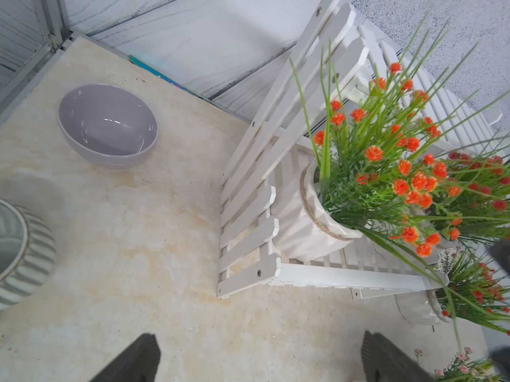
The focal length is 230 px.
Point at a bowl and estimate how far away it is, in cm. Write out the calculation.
Location: (107, 120)
Opposite edges: (88, 160), (123, 89)
Span in the image = √((123 - 88)² + (160 - 89)²) = 79 px
True span ≈ 11.3 cm
Distance = focal length × true span / span in the image = 230 × 11.3 / 79 = 32.9 cm
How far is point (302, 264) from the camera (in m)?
0.265
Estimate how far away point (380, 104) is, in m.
0.148
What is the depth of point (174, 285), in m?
0.316
